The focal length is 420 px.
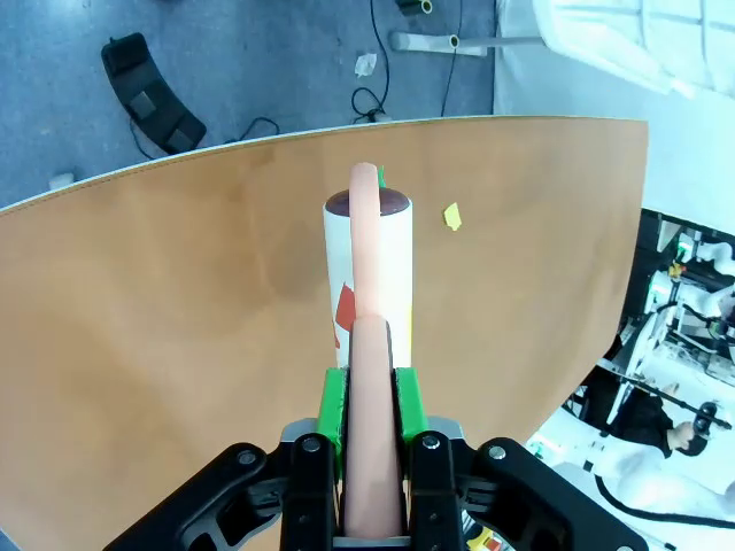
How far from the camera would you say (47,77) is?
644mm

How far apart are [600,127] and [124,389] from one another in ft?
2.200

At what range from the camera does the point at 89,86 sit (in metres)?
0.720

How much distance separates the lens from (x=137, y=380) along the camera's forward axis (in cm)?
21.8

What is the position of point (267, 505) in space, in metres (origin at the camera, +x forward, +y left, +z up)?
(0.100, 0.027, -0.061)

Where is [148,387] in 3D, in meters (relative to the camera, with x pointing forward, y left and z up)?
(0.225, 0.132, -0.064)

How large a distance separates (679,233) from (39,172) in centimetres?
281.6

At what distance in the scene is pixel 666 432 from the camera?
1871 mm

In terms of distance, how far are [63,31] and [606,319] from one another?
1.410 m

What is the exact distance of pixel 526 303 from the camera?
518mm

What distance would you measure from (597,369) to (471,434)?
179.1 centimetres

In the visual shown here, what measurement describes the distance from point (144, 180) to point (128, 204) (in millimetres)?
15

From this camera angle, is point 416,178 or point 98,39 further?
point 98,39

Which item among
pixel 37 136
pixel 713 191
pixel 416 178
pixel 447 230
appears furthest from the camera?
pixel 713 191

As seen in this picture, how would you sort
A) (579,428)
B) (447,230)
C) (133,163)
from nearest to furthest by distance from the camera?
(447,230), (133,163), (579,428)

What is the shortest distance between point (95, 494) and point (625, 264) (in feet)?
3.345

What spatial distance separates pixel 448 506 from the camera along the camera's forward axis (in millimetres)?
84

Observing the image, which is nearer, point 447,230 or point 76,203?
point 76,203

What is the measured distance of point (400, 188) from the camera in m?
0.310

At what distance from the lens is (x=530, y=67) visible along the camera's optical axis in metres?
1.446

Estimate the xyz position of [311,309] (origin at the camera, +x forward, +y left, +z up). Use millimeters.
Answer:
(290, 38, -19)

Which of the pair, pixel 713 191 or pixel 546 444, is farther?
pixel 713 191

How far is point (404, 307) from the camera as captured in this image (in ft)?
0.630
